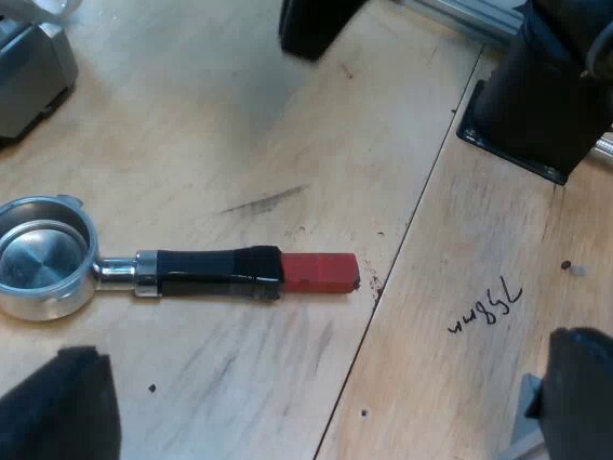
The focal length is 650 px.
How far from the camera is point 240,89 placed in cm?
49.3

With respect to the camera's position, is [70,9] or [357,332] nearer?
[357,332]

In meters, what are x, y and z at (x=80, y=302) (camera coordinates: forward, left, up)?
(0.350, 0.120, -0.039)

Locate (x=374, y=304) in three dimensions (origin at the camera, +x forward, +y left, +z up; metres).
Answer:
(0.407, -0.042, -0.047)

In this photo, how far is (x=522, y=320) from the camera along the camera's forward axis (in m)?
0.426

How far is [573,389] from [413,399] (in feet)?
0.935

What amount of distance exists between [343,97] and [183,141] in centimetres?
13.6

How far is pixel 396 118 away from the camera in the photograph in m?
0.513

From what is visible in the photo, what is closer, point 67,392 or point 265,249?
point 67,392

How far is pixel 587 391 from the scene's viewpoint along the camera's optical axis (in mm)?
95

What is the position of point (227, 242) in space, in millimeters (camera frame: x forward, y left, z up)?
(408, 49, -8)

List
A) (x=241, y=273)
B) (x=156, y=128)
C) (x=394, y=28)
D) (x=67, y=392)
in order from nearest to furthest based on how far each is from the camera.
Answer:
(x=67, y=392), (x=241, y=273), (x=156, y=128), (x=394, y=28)

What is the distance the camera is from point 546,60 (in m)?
0.435

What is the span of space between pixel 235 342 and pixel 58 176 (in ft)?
0.504

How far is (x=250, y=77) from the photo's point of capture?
50.3cm

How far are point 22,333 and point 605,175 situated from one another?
443 millimetres

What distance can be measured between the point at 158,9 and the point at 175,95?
0.316ft

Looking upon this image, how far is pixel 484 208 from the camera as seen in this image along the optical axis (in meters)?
0.479

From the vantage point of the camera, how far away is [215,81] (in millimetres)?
492

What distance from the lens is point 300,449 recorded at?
0.343 meters

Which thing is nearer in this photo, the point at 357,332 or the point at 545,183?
the point at 357,332

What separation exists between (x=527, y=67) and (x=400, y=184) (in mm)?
115

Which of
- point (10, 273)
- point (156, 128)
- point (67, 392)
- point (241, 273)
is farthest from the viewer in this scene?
point (156, 128)
